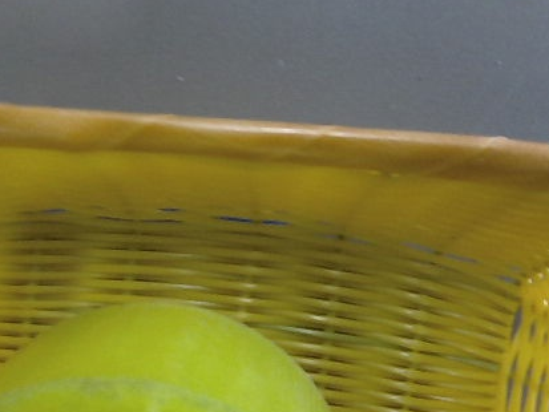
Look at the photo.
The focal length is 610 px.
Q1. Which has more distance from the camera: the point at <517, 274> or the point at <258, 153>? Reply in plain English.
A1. The point at <517, 274> is the farther one.

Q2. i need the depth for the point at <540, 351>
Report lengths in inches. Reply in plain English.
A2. Close to 8.2 inches.

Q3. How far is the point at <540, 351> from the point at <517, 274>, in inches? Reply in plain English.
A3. Roughly 1.1 inches.

